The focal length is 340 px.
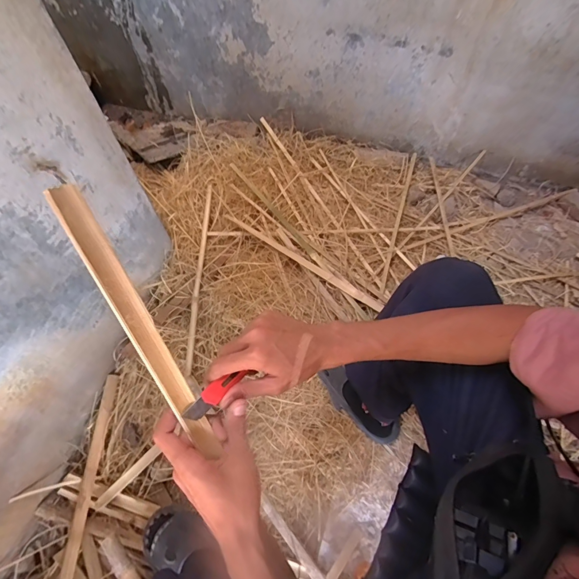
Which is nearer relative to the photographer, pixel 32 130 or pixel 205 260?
pixel 32 130

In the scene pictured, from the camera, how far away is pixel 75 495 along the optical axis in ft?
2.743

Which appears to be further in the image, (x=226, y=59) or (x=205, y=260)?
(x=226, y=59)

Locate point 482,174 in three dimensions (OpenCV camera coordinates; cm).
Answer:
(73.9, -44.1, 130.7)

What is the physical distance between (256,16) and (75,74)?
72.8cm

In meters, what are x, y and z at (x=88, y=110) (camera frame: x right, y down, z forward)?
(-0.392, -0.349, 0.668)

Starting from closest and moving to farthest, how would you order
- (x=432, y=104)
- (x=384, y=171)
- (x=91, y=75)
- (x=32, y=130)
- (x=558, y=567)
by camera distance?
(x=558, y=567) < (x=32, y=130) < (x=432, y=104) < (x=384, y=171) < (x=91, y=75)

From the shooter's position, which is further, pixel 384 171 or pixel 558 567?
pixel 384 171

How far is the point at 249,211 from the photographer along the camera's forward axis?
117.3 centimetres

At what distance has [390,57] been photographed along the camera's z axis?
105.0cm

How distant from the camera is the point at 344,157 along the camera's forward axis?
1.295 meters

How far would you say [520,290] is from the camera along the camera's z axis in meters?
1.062

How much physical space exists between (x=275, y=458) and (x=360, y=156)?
3.511 feet

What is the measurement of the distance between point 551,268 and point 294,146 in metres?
0.975

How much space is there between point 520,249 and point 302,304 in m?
0.758

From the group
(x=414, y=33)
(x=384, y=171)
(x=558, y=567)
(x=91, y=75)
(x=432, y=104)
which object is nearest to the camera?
(x=558, y=567)

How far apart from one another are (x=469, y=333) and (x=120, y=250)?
0.790 metres

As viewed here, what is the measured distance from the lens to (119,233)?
83.5cm

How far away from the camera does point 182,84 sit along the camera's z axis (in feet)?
4.471

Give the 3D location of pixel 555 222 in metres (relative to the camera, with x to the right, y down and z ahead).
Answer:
(0.938, -0.237, 1.206)

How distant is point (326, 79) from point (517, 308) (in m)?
1.060

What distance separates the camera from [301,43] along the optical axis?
110.0 cm

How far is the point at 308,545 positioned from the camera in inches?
31.17
